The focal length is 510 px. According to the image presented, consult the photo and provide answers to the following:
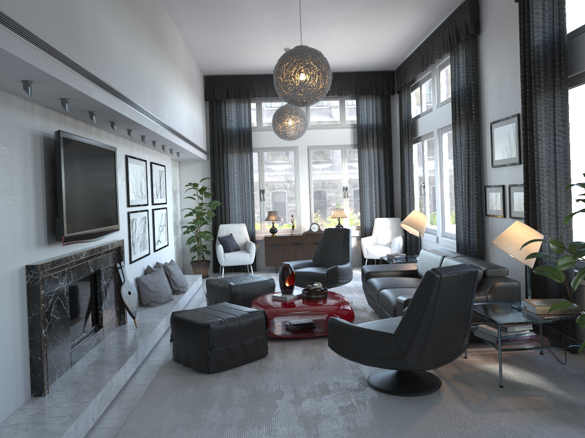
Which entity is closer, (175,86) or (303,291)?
(303,291)

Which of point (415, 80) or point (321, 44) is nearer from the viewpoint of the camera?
point (321, 44)

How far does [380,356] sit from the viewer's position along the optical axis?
2991mm

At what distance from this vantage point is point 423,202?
25.7 ft

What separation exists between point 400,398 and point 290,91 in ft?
8.11

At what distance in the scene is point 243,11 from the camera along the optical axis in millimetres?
5566

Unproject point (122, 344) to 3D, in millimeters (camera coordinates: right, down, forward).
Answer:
(-1317, 1133, 3921)

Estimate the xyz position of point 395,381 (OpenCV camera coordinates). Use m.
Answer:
(0.65, 1.16, 3.22)

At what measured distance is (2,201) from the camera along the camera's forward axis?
106 inches

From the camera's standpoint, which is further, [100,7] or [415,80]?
[415,80]

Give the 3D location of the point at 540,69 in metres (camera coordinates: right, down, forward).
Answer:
(2.00, -1.05, 4.08)

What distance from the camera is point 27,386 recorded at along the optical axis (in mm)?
2886

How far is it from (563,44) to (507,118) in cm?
115

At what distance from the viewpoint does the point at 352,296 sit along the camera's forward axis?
613 centimetres

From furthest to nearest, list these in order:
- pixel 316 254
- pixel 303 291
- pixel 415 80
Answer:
pixel 415 80
pixel 316 254
pixel 303 291

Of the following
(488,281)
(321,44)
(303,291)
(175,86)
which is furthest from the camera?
(321,44)

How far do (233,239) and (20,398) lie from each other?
5304mm

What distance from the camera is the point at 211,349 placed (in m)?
3.61

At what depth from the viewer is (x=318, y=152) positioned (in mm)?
8648

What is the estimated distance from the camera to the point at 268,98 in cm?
858

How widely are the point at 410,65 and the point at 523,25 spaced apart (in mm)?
3293

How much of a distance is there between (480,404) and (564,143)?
79.6 inches

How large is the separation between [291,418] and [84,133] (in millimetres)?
2611
